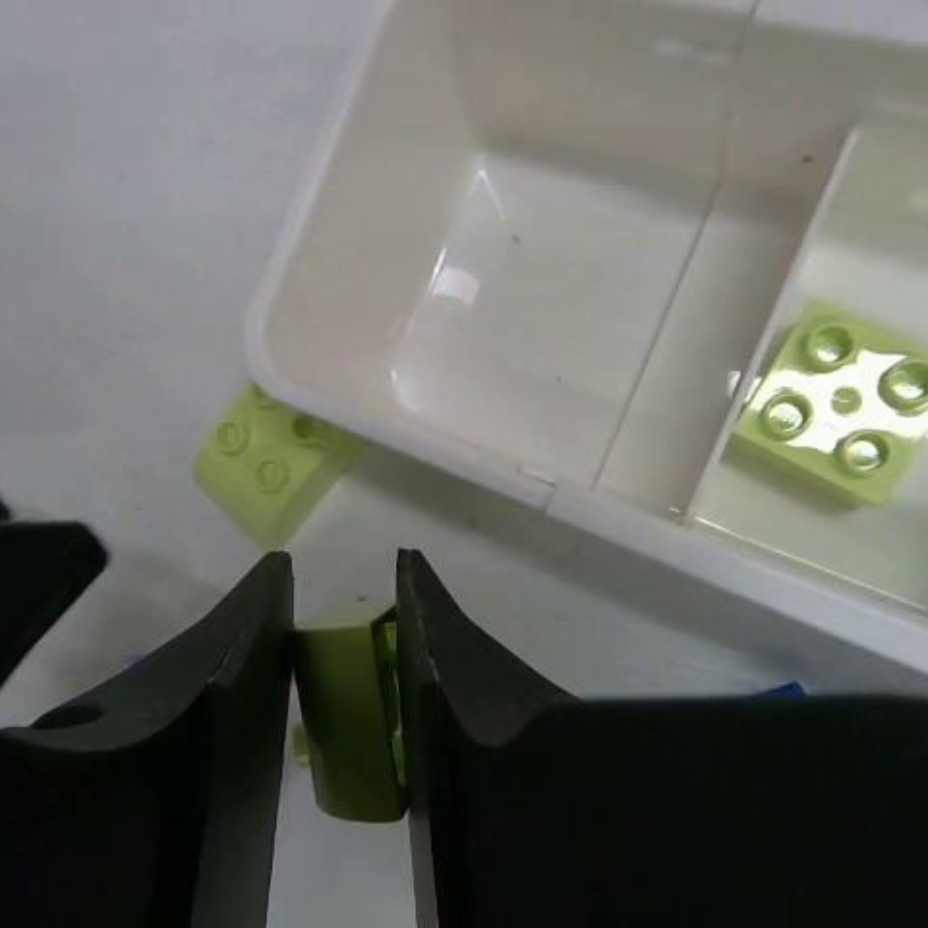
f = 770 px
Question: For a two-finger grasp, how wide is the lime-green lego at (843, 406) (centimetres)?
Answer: roughly 3.1 cm

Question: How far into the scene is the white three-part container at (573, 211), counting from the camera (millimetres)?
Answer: It's roughly 199 mm from the lens.

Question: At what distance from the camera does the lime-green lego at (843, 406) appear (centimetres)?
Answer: Around 15.2 cm.

